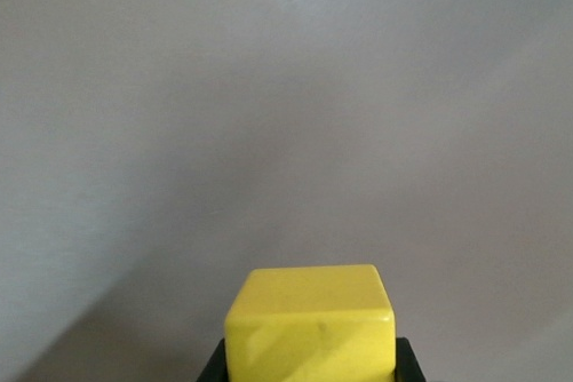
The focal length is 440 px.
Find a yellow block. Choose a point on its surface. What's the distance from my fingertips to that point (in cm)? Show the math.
Where the fingertips would meet: pixel (315, 357), depth ≈ 16.4 cm
Yellow block: pixel (310, 331), depth ≈ 13.2 cm
Forward = object depth − fingertip depth = 13.2 − 16.4 = -3.2 cm
Right of the fingertips ≈ 0.1 cm
Down from the fingertips ≈ -1.9 cm
Total distance = √(forward² + right² + down²) = √((-3.2)² + 0.1² + (-1.9)²) = 3.7 cm
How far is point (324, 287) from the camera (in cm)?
15.9
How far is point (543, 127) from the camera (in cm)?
38.8
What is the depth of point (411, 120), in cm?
36.9
